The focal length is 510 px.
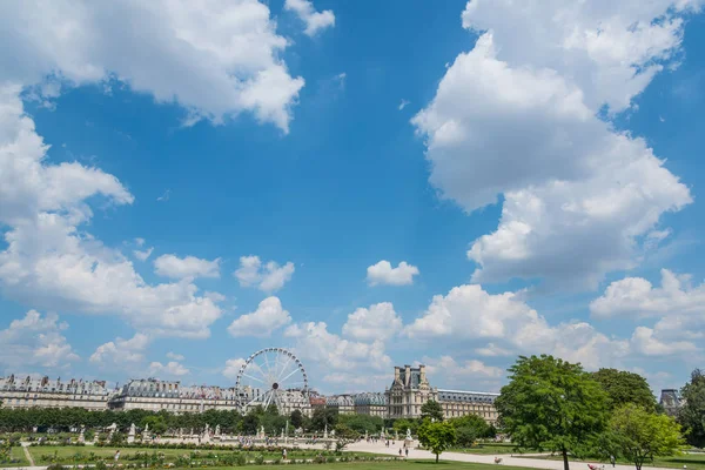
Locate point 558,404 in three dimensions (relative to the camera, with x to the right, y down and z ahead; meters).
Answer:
(13.27, 10.93, 32.75)

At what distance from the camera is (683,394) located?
2576 inches

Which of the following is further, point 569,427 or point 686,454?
point 686,454

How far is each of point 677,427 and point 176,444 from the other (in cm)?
5635

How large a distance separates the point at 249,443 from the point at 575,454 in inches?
2231

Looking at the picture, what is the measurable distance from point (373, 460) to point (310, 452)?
11392 millimetres

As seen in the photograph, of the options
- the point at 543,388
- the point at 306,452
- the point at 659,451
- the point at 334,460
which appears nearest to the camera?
the point at 543,388

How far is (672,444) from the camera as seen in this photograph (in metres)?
40.8

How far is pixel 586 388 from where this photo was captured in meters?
33.5

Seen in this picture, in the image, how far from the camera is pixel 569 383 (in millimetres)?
33281

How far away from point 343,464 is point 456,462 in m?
13.3

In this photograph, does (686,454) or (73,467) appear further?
(686,454)

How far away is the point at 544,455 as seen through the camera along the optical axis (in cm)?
7238

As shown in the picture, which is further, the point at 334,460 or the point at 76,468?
the point at 334,460

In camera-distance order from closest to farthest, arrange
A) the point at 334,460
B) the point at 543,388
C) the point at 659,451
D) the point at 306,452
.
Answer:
the point at 543,388
the point at 659,451
the point at 334,460
the point at 306,452

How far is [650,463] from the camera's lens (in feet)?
175

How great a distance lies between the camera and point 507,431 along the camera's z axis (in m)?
35.5

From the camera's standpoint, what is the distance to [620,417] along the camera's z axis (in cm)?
4141

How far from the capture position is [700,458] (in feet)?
211

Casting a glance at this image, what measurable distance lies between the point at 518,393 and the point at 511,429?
2513 mm

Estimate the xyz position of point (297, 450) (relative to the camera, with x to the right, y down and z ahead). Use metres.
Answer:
(-7.22, 28.50, 67.25)

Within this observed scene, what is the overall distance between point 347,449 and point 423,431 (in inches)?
960

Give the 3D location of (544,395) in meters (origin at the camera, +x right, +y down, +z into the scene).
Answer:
(12.53, 10.46, 33.19)
